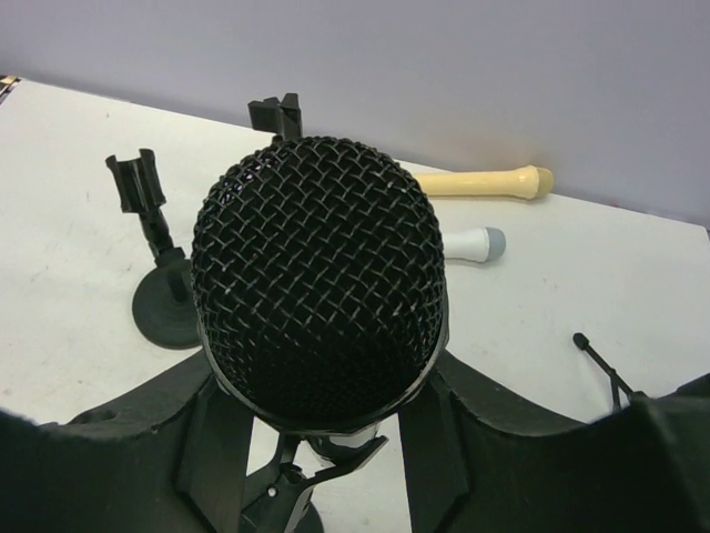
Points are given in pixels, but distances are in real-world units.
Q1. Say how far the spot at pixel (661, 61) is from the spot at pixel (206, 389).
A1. 683 mm

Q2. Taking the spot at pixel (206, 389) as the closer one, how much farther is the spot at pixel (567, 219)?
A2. 654 mm

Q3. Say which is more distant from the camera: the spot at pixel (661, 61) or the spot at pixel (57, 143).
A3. The spot at pixel (57, 143)

